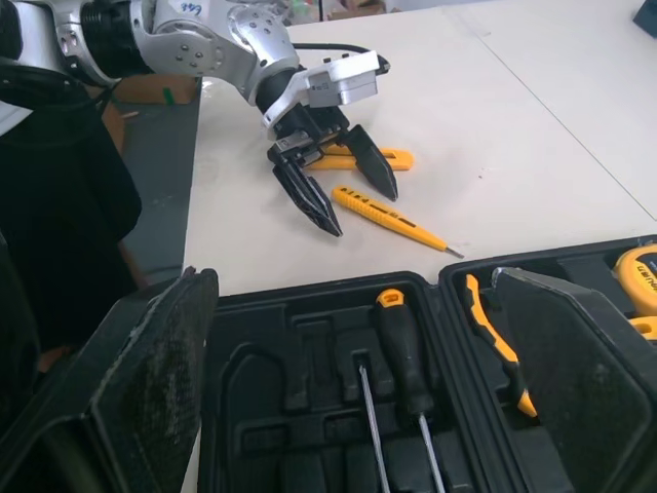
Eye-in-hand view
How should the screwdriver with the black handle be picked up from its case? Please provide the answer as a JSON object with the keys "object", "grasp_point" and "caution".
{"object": "screwdriver", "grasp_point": "handle", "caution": "Lift it clear of the case before turning it, and keep the tip pointed away from people."}
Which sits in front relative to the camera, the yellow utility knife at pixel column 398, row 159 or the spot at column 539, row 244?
The spot at column 539, row 244
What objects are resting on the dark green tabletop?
The tabletop is white, not green.
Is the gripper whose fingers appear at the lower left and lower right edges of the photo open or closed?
The gripper is open, with its two fingers spread wide apart.
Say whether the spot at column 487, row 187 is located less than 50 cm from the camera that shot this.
Yes
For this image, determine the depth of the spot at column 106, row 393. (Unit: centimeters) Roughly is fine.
5 cm
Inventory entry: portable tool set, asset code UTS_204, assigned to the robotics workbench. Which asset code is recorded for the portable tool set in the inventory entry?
UTS_204
